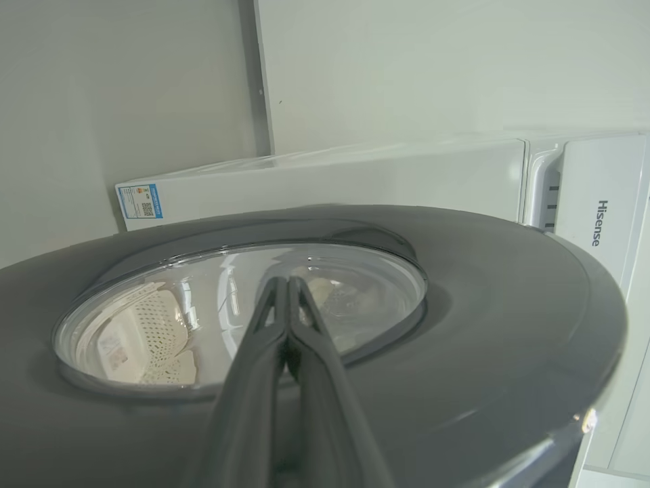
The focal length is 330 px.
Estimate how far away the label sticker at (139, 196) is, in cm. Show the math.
Actual span ~ 6.7 cm
Edges: (138, 185), (142, 218)
Apparent span = sqrt((142 - 138)**2 + (218 - 185)**2) = 33 px
Distance from the camera = focal length * actual span / apparent span = 330 * 6.7 / 33 = 67.0 cm
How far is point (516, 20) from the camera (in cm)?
74.3
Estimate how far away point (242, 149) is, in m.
1.089
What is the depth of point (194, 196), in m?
0.606
